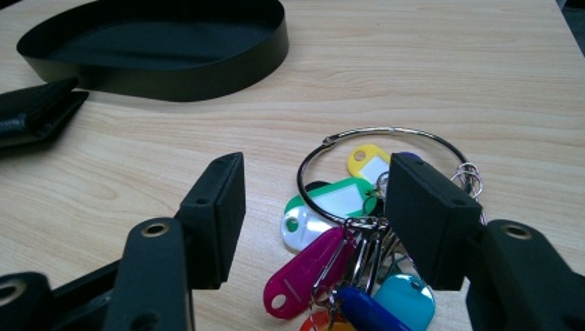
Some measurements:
the spot at pixel (549,117) depth value	18 centimetres
the tags near (331,200)–the spot at pixel (578,219) distance	11 centimetres
range to the spot at pixel (101,231)	17 centimetres
nearest to cam (the tags near (331,200)|the spot at pixel (153,102))	The tags near (331,200)
real distance the spot at pixel (214,217) to the spot at pixel (549,117)	21 centimetres
Euclidean distance the spot at pixel (153,102) to the spot at pixel (111,99)	5 centimetres
